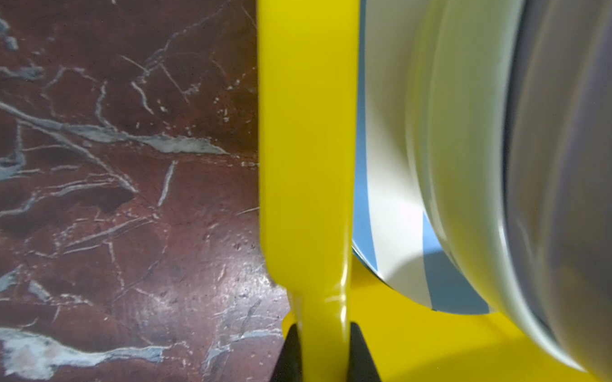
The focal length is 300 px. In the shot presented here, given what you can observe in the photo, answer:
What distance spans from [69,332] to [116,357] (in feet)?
0.08

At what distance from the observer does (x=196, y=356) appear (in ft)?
0.58

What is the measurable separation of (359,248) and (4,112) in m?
0.15

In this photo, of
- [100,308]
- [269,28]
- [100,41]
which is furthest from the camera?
[100,308]

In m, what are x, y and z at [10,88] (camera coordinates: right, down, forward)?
(-0.118, -0.039, 0.127)

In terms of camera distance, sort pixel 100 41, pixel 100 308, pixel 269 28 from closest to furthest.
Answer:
pixel 269 28
pixel 100 41
pixel 100 308

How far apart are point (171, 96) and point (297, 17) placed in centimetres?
10.3

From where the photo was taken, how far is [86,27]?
0.13 meters

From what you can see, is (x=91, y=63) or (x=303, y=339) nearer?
(x=303, y=339)

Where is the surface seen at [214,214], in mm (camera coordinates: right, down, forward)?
(-46, 11, 161)

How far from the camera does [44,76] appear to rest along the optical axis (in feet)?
0.42

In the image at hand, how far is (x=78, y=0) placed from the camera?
0.12 m

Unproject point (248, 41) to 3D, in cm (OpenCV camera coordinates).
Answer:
(-2.7, -6.7, 14.3)

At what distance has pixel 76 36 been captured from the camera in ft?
0.42

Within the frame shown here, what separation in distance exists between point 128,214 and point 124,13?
8.4 centimetres

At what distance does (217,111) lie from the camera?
0.15 meters

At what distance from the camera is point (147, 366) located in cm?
17.2

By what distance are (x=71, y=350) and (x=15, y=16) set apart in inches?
5.53

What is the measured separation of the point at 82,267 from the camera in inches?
5.97

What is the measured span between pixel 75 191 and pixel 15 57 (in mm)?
54

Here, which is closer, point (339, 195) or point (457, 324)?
point (339, 195)

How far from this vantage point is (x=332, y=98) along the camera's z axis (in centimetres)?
6.2

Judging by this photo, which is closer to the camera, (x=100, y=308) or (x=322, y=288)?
(x=322, y=288)
